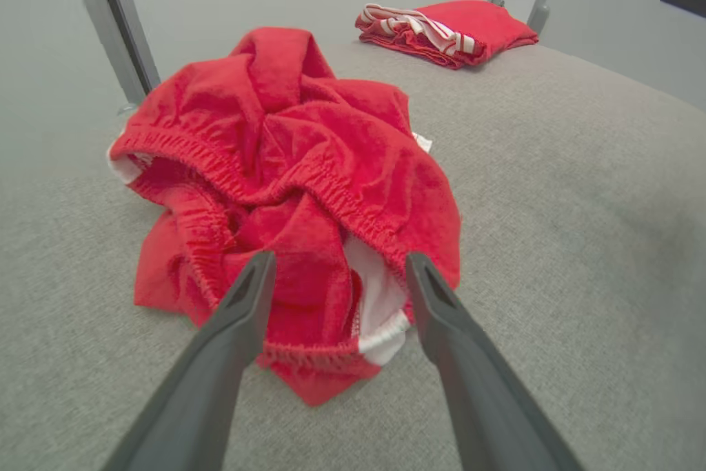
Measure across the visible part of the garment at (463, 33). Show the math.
True span ≈ 23.5 cm
Opposite edges: (360, 38), (533, 31)
Span in the image = √((533 - 360)² + (38 - 31)²) = 173 px
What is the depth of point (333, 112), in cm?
15.3
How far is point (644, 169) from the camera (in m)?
0.271
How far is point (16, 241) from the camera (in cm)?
20.0
